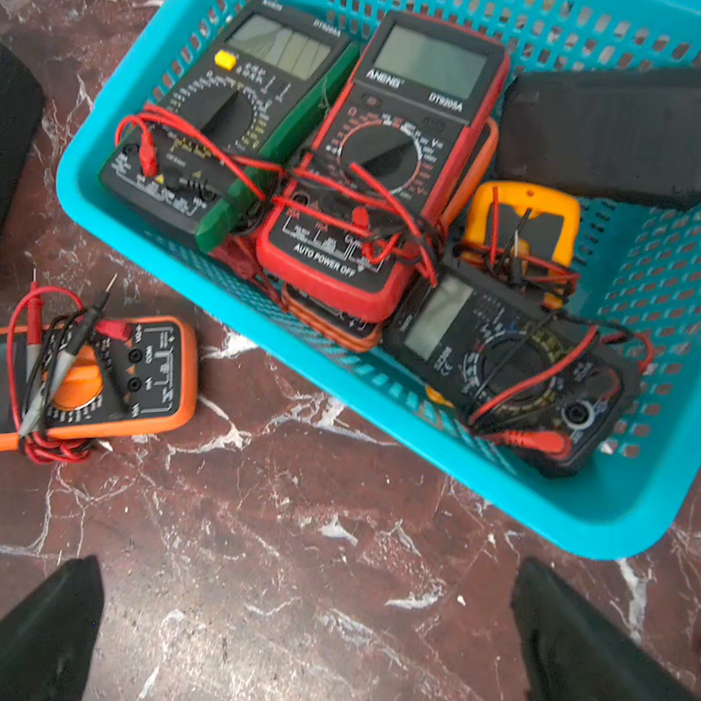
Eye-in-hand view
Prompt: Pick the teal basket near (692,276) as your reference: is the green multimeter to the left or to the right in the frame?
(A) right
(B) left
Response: (B)

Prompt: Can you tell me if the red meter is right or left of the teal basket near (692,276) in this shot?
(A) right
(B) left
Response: (B)

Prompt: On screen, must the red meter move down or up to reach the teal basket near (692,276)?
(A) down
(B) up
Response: (A)

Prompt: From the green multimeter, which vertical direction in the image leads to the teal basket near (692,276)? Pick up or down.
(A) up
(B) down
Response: (B)

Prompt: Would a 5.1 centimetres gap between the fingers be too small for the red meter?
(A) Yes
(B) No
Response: (A)

